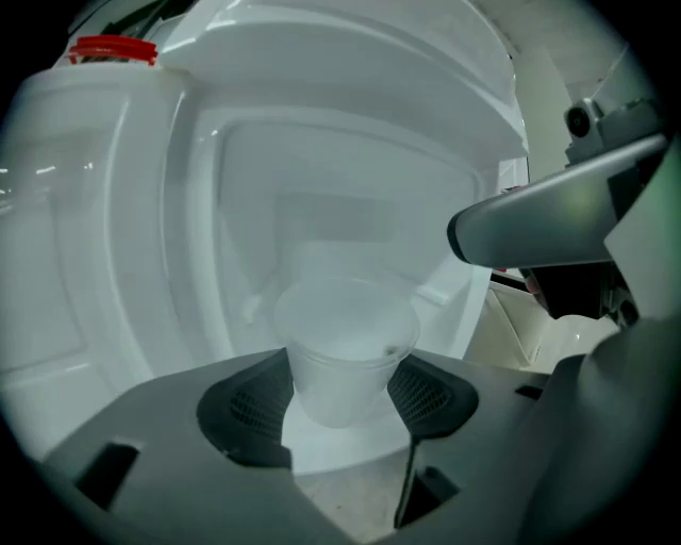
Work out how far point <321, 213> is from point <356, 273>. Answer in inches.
~4.7 in

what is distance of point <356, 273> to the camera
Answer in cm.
~28.8 cm

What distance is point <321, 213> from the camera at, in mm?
~244 mm

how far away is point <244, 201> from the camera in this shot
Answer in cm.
~20.0 cm

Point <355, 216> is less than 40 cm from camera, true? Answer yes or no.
Yes

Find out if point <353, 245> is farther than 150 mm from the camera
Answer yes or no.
Yes

